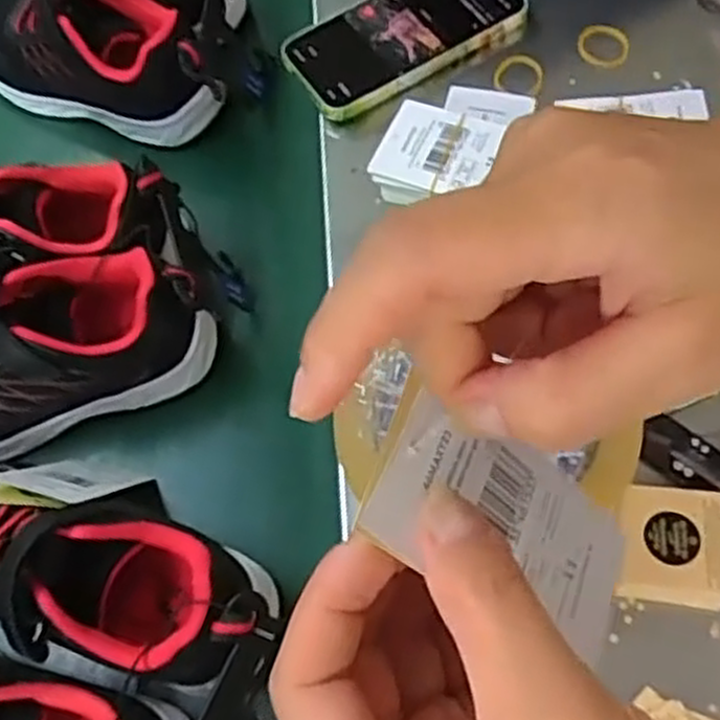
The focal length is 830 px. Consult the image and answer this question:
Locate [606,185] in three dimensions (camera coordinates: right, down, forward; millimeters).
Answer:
(45, -32, 151)

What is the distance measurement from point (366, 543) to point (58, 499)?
247mm

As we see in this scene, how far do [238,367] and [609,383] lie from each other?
348 millimetres

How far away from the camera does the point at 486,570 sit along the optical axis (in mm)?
171

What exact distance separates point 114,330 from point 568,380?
356 millimetres

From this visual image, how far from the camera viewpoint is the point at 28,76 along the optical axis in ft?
1.86

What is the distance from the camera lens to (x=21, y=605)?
349 mm

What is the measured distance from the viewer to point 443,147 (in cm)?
44.3

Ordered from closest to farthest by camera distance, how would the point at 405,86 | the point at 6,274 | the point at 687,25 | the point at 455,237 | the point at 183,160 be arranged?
the point at 455,237, the point at 6,274, the point at 405,86, the point at 183,160, the point at 687,25

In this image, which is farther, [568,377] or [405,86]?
[405,86]

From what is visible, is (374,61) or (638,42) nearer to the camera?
(374,61)

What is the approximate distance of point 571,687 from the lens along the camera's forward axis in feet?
0.51

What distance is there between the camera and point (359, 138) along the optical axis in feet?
1.73

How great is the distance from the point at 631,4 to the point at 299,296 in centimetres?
39.6

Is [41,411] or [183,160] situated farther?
[183,160]

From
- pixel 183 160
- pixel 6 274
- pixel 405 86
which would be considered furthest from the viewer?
pixel 183 160

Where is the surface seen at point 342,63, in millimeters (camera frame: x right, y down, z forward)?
(-11, -186, 521)

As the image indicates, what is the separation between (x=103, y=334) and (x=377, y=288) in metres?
0.35

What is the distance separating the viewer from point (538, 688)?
0.16 meters

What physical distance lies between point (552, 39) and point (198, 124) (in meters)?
0.37

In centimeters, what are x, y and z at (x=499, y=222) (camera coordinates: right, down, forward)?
(2.5, -2.5, 15.0)

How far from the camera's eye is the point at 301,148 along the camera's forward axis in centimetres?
53.5

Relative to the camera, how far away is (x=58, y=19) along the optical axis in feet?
1.70
